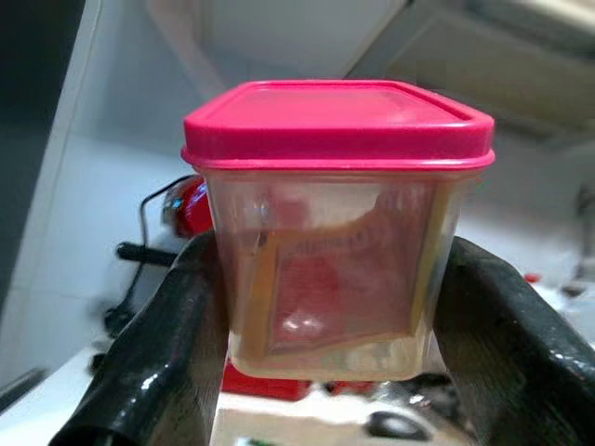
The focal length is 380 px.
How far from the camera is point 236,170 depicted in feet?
0.21

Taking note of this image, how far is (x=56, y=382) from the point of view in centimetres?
42.4

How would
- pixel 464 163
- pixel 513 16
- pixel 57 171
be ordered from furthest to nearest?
pixel 57 171 → pixel 513 16 → pixel 464 163

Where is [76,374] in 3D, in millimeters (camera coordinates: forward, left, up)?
(459, 267, -189)

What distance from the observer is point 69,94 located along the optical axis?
0.62 metres

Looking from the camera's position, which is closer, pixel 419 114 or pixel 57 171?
pixel 419 114

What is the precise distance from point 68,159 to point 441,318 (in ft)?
2.27

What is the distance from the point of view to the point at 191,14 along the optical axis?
65.1cm

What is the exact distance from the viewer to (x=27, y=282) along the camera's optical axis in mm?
610

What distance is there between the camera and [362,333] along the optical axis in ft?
0.30

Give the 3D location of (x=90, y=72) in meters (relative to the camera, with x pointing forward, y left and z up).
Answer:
(0.635, 0.347, 0.248)

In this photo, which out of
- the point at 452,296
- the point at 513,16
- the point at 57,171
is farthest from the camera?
the point at 57,171

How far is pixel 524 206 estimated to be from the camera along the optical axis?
83.6 centimetres

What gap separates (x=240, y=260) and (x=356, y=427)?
1.476 feet

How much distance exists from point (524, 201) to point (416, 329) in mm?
890

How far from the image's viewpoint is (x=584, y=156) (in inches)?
33.45

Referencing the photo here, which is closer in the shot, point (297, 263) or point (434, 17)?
point (297, 263)

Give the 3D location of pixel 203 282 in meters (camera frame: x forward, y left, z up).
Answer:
(0.074, 0.018, -0.012)

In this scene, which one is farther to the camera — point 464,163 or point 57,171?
point 57,171

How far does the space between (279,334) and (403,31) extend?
562 millimetres

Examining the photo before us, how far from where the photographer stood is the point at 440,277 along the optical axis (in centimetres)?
8.3

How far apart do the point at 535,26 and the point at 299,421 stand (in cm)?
56.9

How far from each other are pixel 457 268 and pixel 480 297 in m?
0.01
